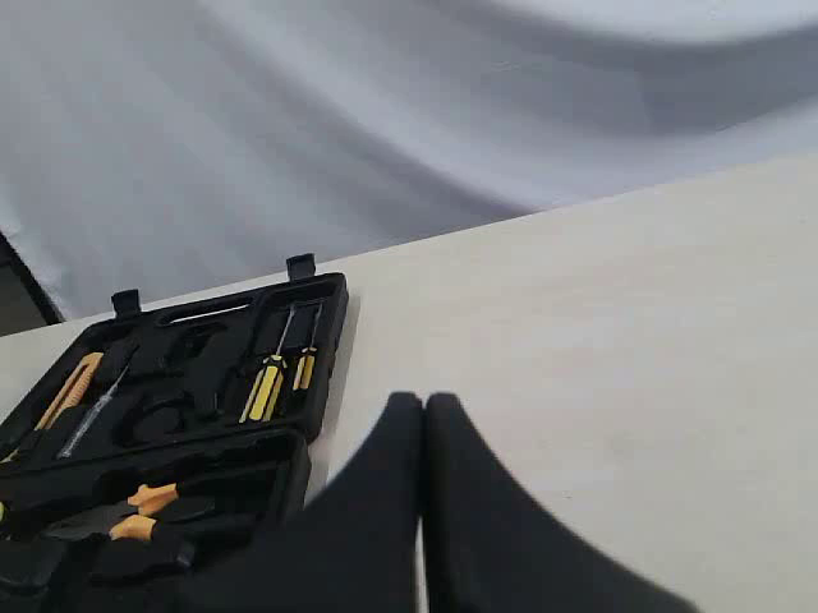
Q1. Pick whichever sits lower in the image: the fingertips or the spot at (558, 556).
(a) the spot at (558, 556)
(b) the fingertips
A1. a

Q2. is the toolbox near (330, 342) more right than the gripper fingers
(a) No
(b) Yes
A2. a

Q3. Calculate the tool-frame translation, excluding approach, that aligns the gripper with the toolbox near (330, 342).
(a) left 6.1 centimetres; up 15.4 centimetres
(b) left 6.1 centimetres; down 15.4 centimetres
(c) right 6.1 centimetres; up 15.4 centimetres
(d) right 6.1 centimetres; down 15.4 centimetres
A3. b

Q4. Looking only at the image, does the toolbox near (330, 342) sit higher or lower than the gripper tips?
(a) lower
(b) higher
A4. b

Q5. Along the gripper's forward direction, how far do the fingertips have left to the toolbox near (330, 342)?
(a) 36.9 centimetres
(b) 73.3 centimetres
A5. a

